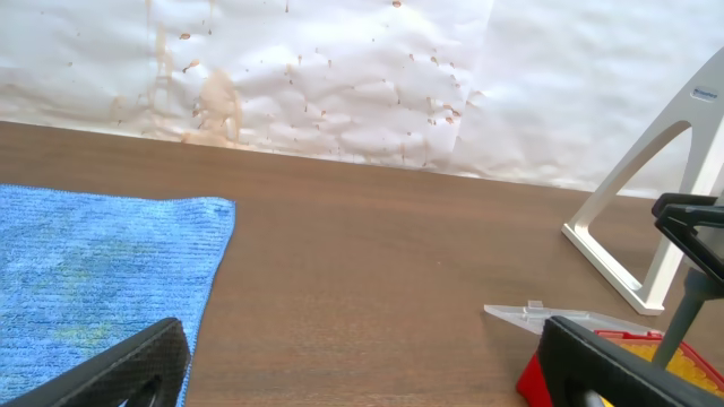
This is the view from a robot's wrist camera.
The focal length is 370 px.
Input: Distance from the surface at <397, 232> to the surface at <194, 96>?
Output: roughly 38.6cm
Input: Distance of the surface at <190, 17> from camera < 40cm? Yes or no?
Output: no
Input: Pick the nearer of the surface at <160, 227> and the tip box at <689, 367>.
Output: the tip box at <689, 367>
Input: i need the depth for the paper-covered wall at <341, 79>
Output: roughly 58.4cm
